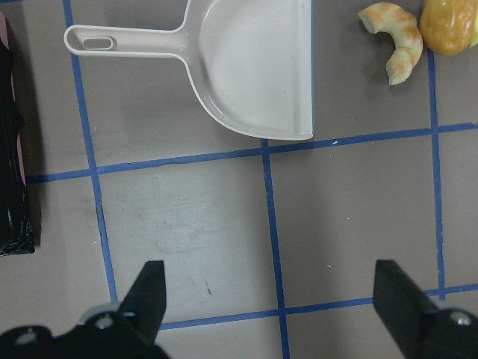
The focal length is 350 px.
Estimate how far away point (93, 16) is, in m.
0.458
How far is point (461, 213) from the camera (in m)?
0.503
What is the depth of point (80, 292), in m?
0.499
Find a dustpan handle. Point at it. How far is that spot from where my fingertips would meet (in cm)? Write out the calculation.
Where the fingertips would meet: pixel (270, 263), depth ≈ 15.9 cm
Dustpan handle: pixel (85, 40), depth ≈ 38.0 cm
Forward = object depth − fingertip depth = 38.0 − 15.9 = 22.1 cm
Right of the fingertips ≈ -18.6 cm
Down from the fingertips ≈ -18.9 cm
Total distance = √(forward² + right² + down²) = √(22.1² + (-18.6)² + (-18.9)²) = 34.5 cm
